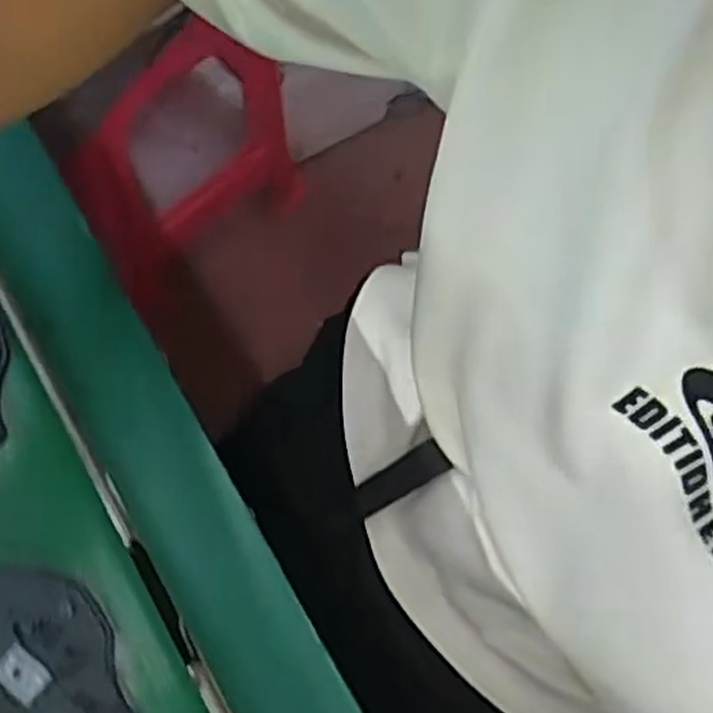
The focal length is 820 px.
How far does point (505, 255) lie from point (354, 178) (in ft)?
3.151

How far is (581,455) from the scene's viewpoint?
1.257 ft

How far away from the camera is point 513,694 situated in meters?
0.506

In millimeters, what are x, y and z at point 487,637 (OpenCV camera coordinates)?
(76, 170, 502)

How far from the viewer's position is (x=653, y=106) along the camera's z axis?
0.267m

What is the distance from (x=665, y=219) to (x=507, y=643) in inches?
11.72

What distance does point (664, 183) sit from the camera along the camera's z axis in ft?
0.938

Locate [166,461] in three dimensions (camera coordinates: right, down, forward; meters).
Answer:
(-0.096, 0.053, 0.399)

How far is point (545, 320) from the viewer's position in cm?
35.9

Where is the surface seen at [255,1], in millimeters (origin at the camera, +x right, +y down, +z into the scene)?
(-42, -142, 330)

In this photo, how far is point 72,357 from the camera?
0.408 m

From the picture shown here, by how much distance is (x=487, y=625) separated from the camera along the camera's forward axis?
1.642 ft

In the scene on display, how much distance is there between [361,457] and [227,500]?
211 millimetres

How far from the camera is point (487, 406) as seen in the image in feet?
1.351

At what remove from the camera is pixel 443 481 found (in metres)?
0.492

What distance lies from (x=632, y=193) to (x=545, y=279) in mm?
58
